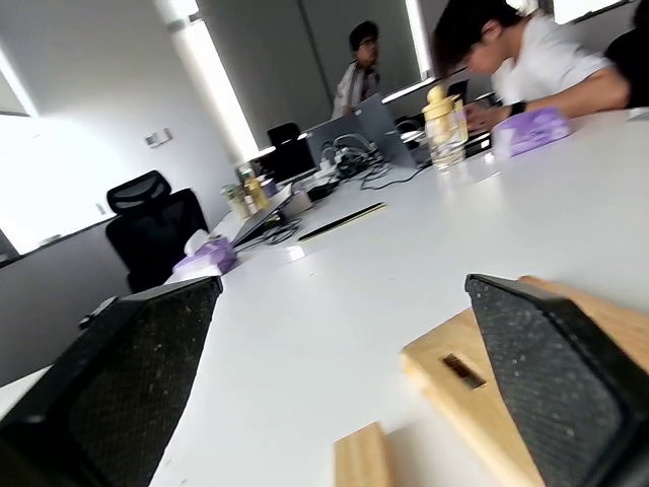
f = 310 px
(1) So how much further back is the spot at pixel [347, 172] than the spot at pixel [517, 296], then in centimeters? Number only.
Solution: 120.9
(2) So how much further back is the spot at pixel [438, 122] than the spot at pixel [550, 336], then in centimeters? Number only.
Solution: 68.2
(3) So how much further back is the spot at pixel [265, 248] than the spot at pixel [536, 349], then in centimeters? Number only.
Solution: 75.9
